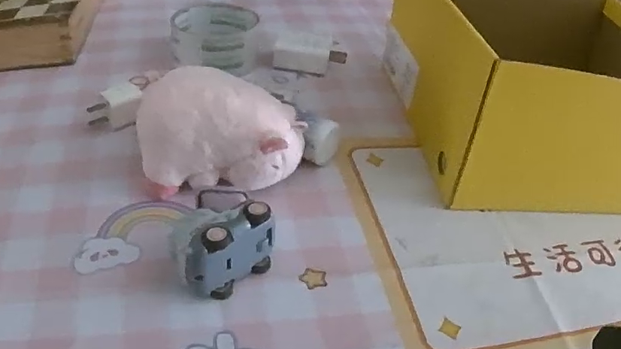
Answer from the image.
<question>From the camera's view, would pushing the white charger block at (x=306, y=55) on its right side make it slide toward the white plug adapter? Answer in JSON.</question>
<answer>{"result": "yes"}</answer>
<question>From the camera's viewpoint, should the white charger block at (x=306, y=55) be moved right or left to close the sideways gap to the white plug adapter? Answer in JSON.</question>
<answer>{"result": "left"}</answer>
<question>Would pulling the small white bottle at (x=319, y=138) toward the pink plush pig mean dragging it to the right in the image? Answer in JSON.</question>
<answer>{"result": "no"}</answer>
<question>To stop the pink plush pig from being pushed sideways into the small white bottle at (x=319, y=138), which side of the pink plush pig should a stopper go on, left or right, as the camera sees it? Answer in JSON.</question>
<answer>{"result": "right"}</answer>
